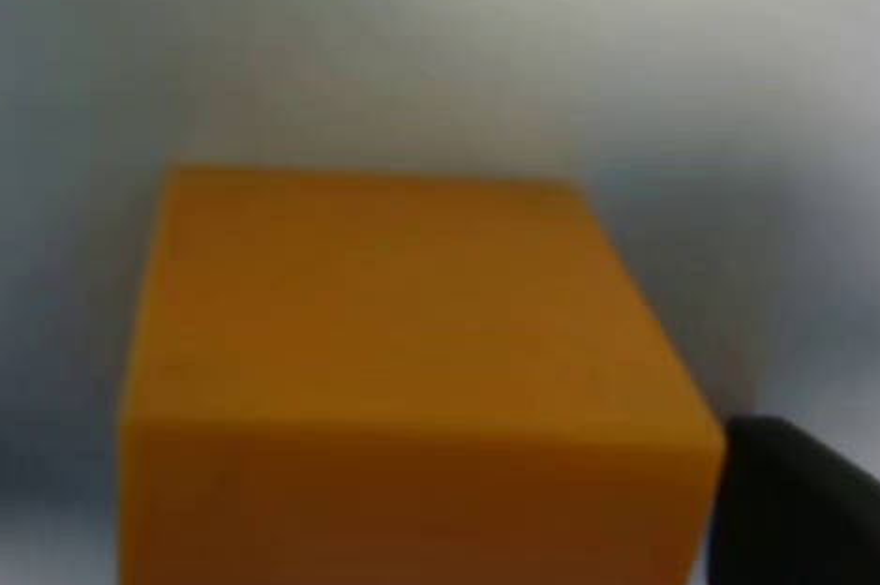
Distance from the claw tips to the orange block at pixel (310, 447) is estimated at 1.5 inches.
